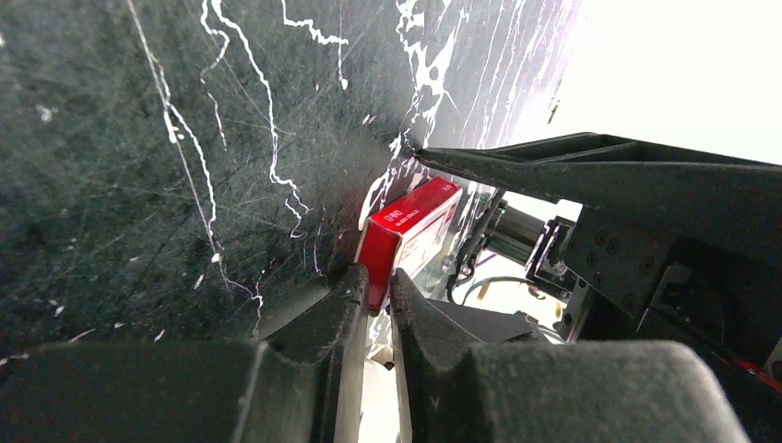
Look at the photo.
(1) How far left/right must the TCP travel to sit in line with the box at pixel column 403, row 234, in centimetres? Round it. Answer in a sentence.
Solution: I'd say 1 centimeter to the right.
